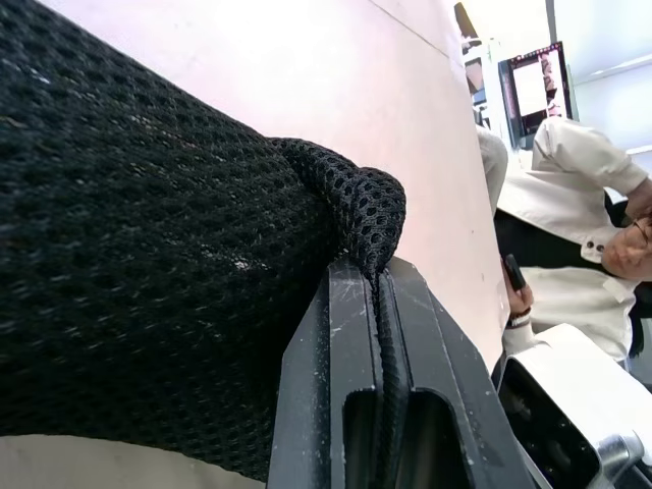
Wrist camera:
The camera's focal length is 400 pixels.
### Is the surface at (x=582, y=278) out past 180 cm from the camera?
no

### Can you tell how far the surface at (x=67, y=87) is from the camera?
6.7 cm

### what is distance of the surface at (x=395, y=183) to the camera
9.2 cm

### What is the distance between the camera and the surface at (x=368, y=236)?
8.0 cm

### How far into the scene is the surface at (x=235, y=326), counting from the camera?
7.4 cm

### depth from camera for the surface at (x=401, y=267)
8.0 cm

